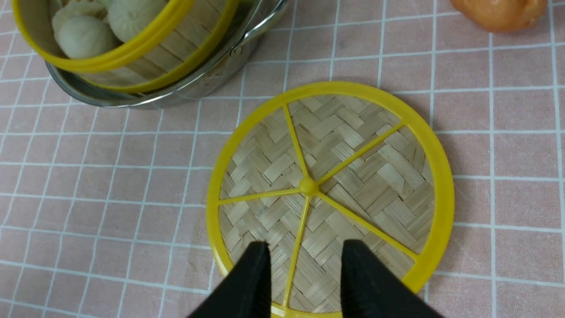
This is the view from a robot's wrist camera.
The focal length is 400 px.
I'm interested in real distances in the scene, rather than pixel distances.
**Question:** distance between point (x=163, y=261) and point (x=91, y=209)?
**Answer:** approx. 0.115 m

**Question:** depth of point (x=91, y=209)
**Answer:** approx. 0.449 m

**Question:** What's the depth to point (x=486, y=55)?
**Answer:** approx. 0.355 m

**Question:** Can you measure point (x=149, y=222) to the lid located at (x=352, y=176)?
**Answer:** approx. 0.223 m

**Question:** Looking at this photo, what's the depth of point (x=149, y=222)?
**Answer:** approx. 0.423 m

